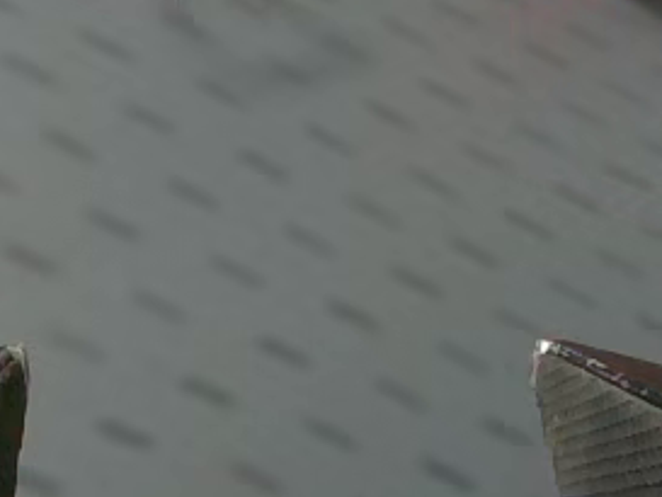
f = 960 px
Estimate how far from the lens the spot at column 415, row 86 is. I need it in meters. Use a full sentence.
Measured from the camera, the spot at column 415, row 86 is 0.325 metres away.
What depth would a depth sensor at the camera report for the spot at column 636, row 197, in meters? Use a full sentence.
The scene depth at the spot at column 636, row 197 is 0.354 metres.
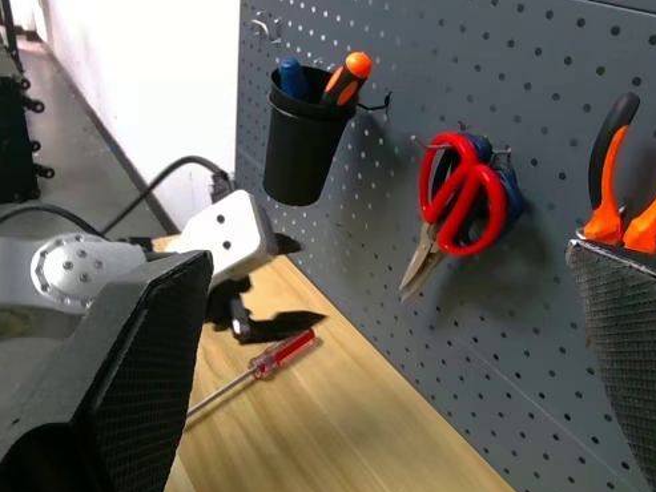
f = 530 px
Estimate how far from the lens the spot at column 338, row 196 is. I need it in meters. Use a full sentence.
Measured from the camera, the spot at column 338, row 196 is 0.600 metres away.
What depth would a depth sensor at the camera report for the spot at column 347, row 133, in meters? Use a full sentence.
The scene depth at the spot at column 347, row 133 is 0.555 metres.
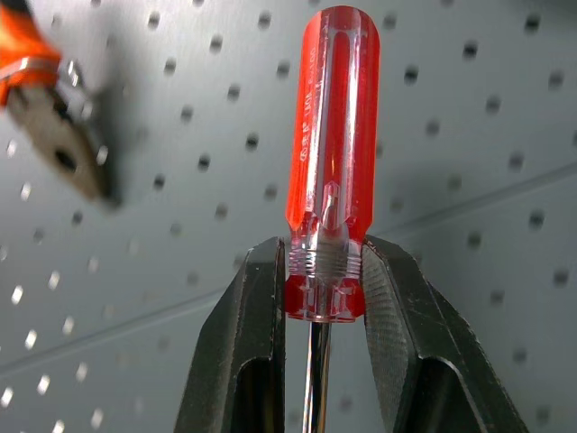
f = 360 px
Estimate how far from the lens the spot at column 57, row 216 is. I need it in meters. Use a full sentence.
Measured from the camera, the spot at column 57, row 216 is 0.194 metres away.
What depth would a depth sensor at the camera report for the spot at column 345, row 148, in meters? Use a full sentence.
The scene depth at the spot at column 345, row 148 is 0.096 metres.
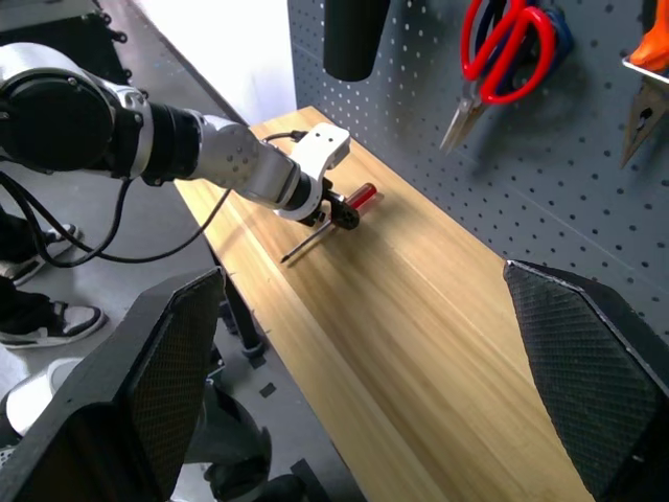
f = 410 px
Estimate how far from the lens the spot at column 392, row 338 is. I need it in meters. Use a full sentence.
Measured from the camera, the spot at column 392, row 338 is 0.448 metres away.
What depth would a depth sensor at the camera report for the spot at column 160, row 346, in meters? Use a full sentence.
The scene depth at the spot at column 160, row 346 is 0.068 metres.
